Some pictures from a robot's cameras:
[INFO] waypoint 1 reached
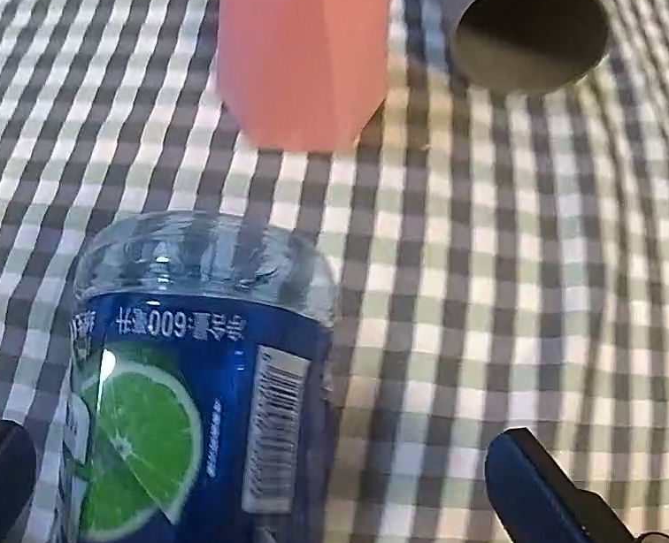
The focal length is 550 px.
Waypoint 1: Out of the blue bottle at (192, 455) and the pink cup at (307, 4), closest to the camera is the blue bottle.
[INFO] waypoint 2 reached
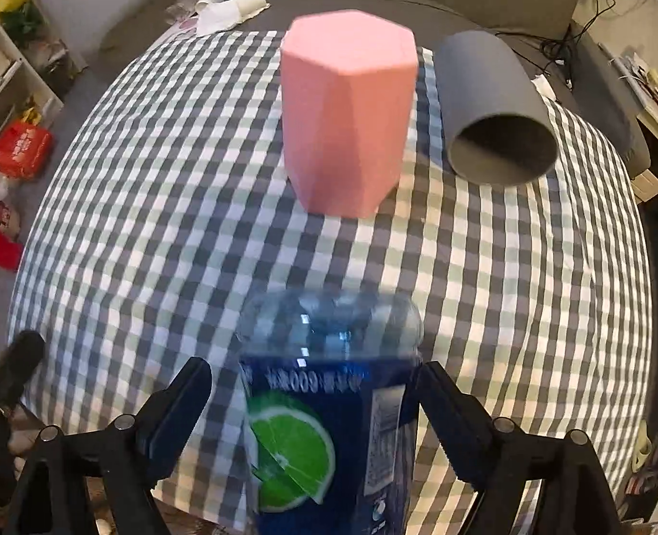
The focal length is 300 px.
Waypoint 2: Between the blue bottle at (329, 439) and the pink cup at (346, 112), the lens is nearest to the blue bottle.
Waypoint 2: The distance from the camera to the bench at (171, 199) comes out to 0.17 m.
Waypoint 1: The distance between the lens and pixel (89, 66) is 0.21 m.
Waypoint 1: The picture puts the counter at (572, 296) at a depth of 0.19 m.
